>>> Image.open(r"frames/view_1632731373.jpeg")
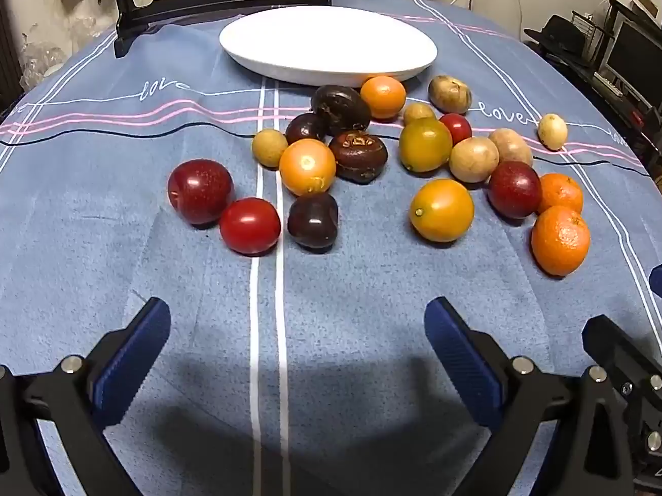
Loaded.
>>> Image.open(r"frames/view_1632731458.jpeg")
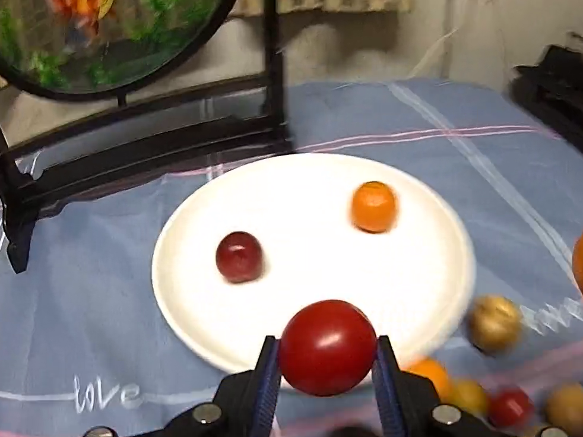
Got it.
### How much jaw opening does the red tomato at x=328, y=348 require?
~3.0 centimetres

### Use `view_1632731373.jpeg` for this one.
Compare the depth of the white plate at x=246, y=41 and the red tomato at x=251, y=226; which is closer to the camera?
the red tomato

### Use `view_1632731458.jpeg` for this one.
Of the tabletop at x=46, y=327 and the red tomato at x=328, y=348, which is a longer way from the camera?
the tabletop

